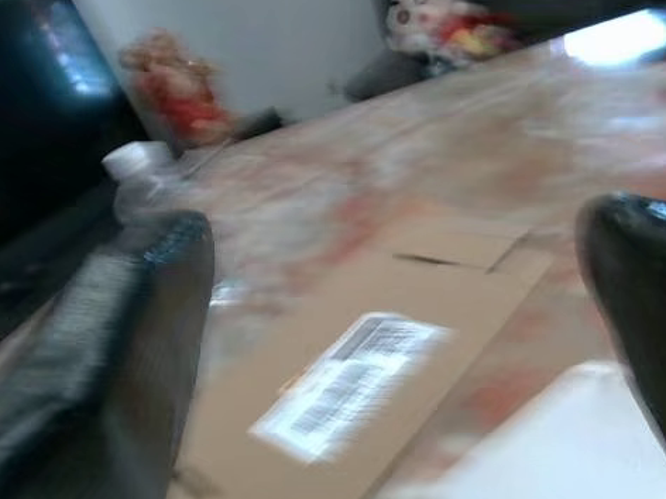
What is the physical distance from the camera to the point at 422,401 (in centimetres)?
26.5

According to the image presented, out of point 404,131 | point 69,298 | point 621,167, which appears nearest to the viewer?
point 69,298

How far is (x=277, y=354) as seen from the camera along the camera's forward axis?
33.6 cm

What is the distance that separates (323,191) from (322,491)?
0.404m

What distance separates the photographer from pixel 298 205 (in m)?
0.599

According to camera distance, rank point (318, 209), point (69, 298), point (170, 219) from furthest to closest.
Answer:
point (318, 209), point (170, 219), point (69, 298)

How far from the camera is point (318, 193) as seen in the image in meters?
0.607

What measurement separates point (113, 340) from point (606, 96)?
1.881 feet

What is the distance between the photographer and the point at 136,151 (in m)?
0.427

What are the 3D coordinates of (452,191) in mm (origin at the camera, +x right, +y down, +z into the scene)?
(99, -49, 478)

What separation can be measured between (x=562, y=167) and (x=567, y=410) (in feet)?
0.865

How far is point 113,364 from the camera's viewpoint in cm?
6.0

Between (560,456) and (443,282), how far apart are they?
0.495 feet

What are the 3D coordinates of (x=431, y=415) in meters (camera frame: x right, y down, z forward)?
(0.045, 0.077, 0.262)

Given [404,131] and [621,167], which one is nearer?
[621,167]

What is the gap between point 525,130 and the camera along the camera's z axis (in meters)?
0.540

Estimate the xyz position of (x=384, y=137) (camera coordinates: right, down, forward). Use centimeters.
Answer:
(6.2, -13.5, 69.8)

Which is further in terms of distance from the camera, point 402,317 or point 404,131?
point 404,131

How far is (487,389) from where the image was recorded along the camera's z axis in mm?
262

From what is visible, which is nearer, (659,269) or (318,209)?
(659,269)

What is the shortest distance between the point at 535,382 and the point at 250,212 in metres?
0.444

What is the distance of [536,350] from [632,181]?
174mm

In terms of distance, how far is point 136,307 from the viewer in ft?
0.214
